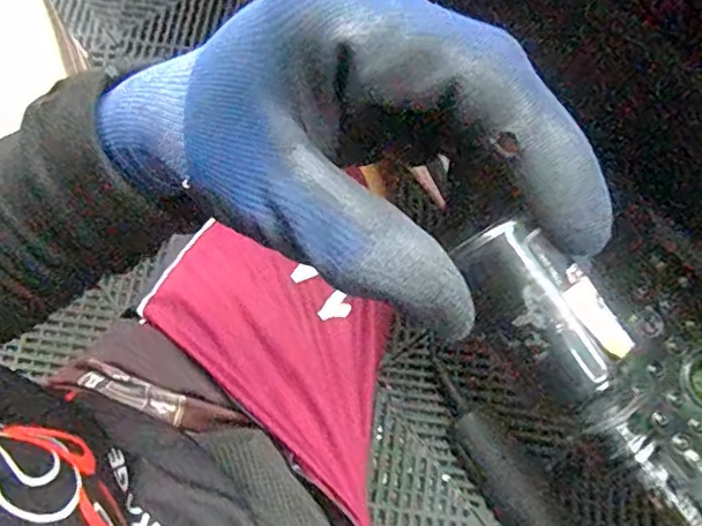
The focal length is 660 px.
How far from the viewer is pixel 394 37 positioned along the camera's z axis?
15.3 cm

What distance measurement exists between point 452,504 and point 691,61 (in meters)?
0.503

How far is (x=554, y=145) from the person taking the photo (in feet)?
0.494

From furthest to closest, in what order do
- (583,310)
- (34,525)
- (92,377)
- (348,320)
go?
(348,320), (92,377), (34,525), (583,310)

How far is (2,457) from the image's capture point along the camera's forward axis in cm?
24.0

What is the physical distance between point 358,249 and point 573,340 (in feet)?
0.173

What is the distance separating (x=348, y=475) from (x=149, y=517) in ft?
0.545

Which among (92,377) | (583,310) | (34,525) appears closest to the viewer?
(583,310)

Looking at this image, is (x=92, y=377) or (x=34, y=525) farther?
(x=92, y=377)

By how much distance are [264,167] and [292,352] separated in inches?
13.16

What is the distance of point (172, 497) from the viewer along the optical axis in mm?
360

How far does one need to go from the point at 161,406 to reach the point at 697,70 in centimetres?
45.1

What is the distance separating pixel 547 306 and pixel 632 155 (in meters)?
0.415

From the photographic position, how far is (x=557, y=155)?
0.494 feet

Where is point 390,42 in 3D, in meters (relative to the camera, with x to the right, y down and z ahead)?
(0.009, -0.051, 0.154)

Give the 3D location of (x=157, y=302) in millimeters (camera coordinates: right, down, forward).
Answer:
(-149, 31, 498)

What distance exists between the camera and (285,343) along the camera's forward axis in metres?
0.499

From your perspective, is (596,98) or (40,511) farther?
(596,98)

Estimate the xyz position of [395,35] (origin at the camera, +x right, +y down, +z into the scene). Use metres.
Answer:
(0.010, -0.052, 0.153)

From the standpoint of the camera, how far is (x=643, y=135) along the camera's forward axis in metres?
0.515

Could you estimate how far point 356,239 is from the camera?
0.162 m

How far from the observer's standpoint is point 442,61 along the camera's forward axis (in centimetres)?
15.1

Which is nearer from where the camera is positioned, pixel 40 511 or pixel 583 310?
pixel 583 310
